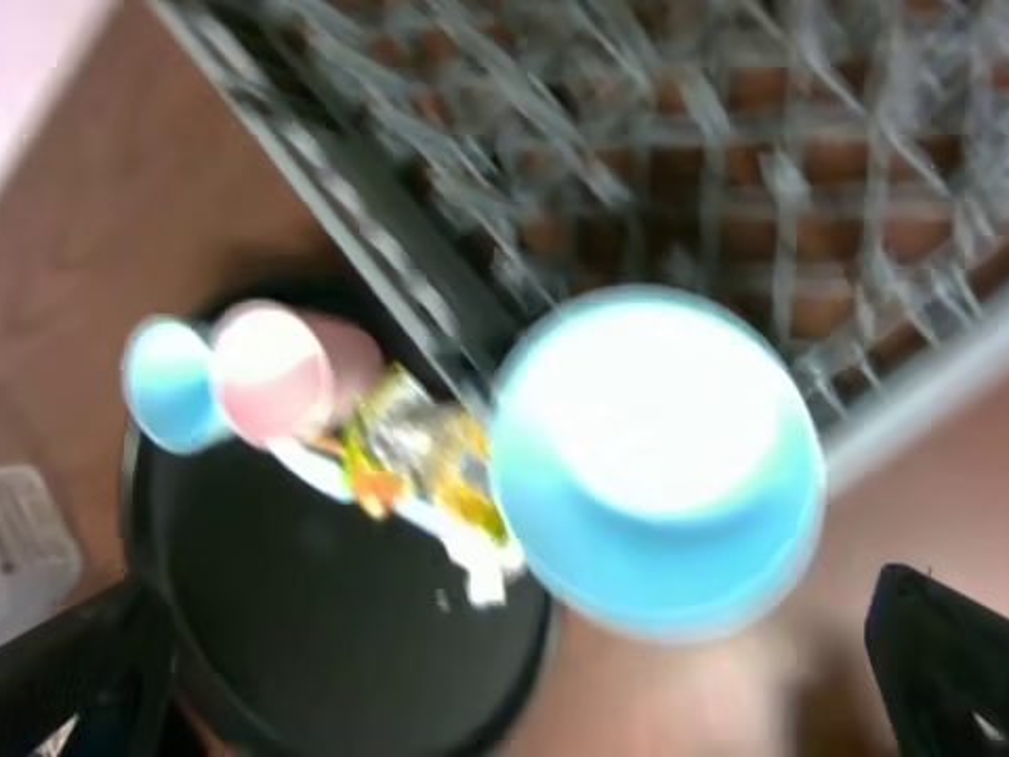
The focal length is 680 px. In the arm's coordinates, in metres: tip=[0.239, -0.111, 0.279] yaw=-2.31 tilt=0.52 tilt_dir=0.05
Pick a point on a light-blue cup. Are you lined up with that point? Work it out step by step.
Light-blue cup: pixel (661, 472)
Going straight down, the gripper lands at: (708, 431)
Gap right in the picture: about -0.019 m
Gap up in the picture: about -0.019 m
Picture right, in the arm's axes = (cos(yaw), sin(yaw)) = (cos(-2.31), sin(-2.31)) = (-0.674, -0.739)
Picture up, in the arm's axes = (-sin(yaw), cos(yaw)) = (0.739, -0.674)
Move = gap right * picture right + gap up * picture up = -0.019 * (-0.674, -0.739) + (-0.019) * (0.739, -0.674) = (-0.001, 0.027) m
New position = tip + move = (0.239, -0.111) + (-0.001, 0.027) = (0.238, -0.084) m
Distance to move = sqrt((-0.001)^2 + 0.027^2) = 0.027 m
Lined up (within 0.02 m)? 0.027 >= 0.02, so no
